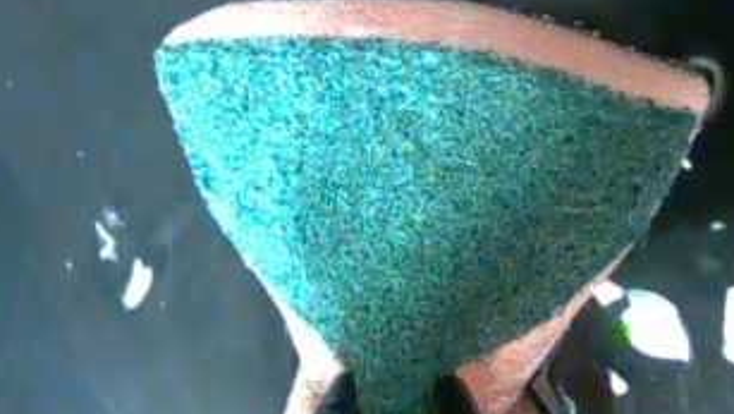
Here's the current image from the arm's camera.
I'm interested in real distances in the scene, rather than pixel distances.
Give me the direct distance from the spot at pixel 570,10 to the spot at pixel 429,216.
0.030 meters
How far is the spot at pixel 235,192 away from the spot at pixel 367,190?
0.016 meters
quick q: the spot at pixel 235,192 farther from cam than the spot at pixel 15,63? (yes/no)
no
